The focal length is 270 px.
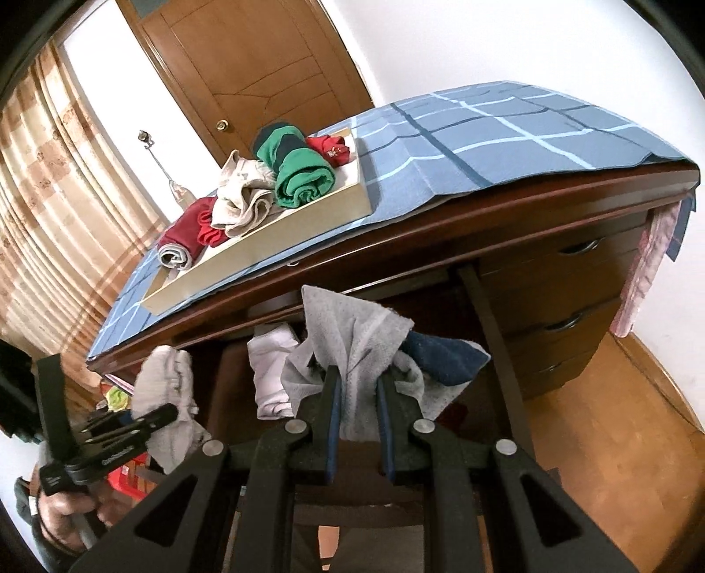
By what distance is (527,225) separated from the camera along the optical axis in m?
0.175

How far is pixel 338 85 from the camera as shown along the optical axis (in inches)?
43.15

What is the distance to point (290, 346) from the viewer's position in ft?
1.162

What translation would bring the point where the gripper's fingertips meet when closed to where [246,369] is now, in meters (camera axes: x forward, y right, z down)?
(0.248, -0.165, 0.062)

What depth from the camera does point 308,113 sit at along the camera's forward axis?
1.159m

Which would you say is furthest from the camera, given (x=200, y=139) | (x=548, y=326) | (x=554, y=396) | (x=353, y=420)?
(x=200, y=139)

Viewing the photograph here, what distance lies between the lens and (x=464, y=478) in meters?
0.053

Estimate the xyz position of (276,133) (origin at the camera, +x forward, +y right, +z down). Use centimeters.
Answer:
(26.7, -9.5, -20.3)

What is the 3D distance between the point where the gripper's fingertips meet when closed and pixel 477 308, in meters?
0.127

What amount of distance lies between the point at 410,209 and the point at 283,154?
0.164 m

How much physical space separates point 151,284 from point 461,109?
538 millimetres

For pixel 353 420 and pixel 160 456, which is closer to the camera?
pixel 353 420

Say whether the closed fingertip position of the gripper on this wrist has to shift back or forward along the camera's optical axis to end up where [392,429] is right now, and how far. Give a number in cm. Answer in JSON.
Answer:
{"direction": "back", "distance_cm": 5.2}

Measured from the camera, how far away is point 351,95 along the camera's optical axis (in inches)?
45.39

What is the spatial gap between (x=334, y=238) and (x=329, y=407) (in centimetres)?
14.5

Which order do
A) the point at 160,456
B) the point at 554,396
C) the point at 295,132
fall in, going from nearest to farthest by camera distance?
the point at 160,456, the point at 295,132, the point at 554,396

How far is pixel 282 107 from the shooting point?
109.2 cm

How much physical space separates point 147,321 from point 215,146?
1.245m

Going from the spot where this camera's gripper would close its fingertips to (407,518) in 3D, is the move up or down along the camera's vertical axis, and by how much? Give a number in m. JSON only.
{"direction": "down", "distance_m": 0.090}

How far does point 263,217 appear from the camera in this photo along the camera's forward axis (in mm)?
275

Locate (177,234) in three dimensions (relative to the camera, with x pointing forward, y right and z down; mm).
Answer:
(311, -249, -97)

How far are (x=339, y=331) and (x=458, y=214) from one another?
0.400 ft

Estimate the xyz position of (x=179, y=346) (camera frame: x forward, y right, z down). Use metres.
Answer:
(0.302, -0.233, 0.056)

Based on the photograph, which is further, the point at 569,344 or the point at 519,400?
the point at 569,344

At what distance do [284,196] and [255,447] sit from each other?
10.23 inches

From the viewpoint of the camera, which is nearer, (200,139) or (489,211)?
(489,211)

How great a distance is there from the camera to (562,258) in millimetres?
253
